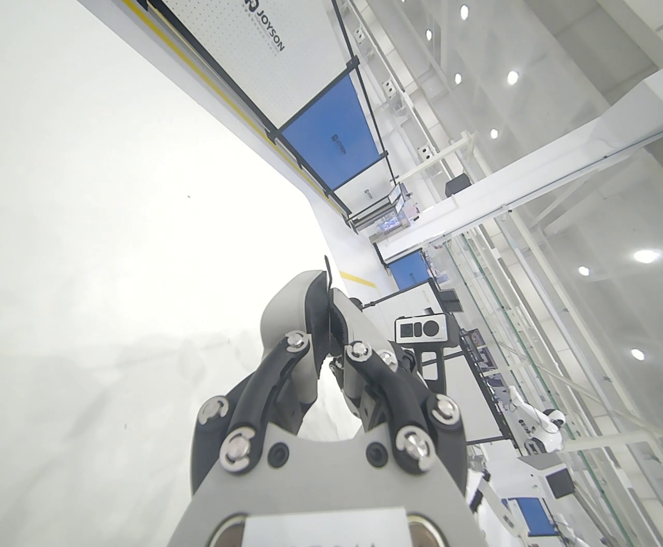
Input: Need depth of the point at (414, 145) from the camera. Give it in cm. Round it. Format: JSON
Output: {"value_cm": 424}
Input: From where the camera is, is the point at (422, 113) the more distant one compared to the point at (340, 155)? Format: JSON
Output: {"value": true}
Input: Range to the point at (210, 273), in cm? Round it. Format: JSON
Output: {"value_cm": 26}
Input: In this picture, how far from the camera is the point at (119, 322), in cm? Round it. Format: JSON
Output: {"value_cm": 16}
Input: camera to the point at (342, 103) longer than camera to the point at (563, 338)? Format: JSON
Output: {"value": false}
